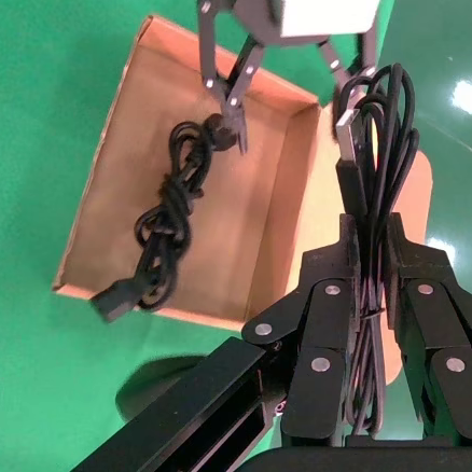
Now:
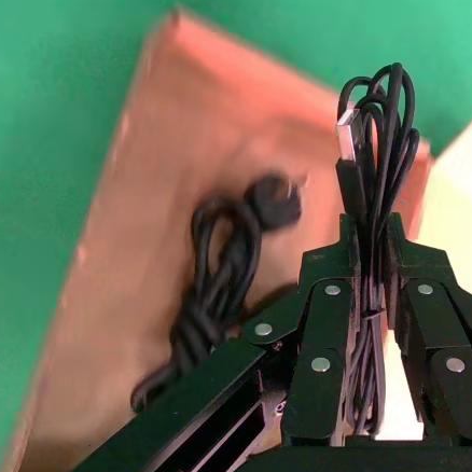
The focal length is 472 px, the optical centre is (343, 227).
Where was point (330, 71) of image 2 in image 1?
[262, 67]
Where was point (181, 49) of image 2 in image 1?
[165, 46]
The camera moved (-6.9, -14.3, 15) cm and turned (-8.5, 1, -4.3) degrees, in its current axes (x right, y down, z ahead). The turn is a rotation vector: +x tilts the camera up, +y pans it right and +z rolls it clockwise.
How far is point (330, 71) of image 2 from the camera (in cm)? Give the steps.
Same point in image 1: (262, 67)
Lens distortion: small
With the camera's turn undone = (262, 67) rotated by (8.5, -1, 4.3) degrees = (264, -23)
Parallax in y = -23 - 71 = -94 px
Pixels from centre = -23 - 227 = -250 px
Depth = (focal length · move down - pixels from centre · move ahead) / parallax = (472 · (-14.3) - (-250) · 15) / (-94) = (-6749.6 - (-3750)) / (-94) = -2999.6 / (-94) = 31.9 cm
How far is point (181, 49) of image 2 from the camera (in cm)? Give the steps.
Same point in image 1: (165, 46)
Lens distortion: small
With the camera's turn undone = (165, 46) rotated by (8.5, -1, 4.3) degrees = (160, -56)
Parallax in y = -56 - 49 = -105 px
Pixels from centre = -56 - 227 = -283 px
Depth = (focal length · move down - pixels from centre · move ahead) / parallax = (472 · (-14.3) - (-283) · 15) / (-105) = (-6749.6 - (-4245)) / (-105) = -2504.6 / (-105) = 23.9 cm
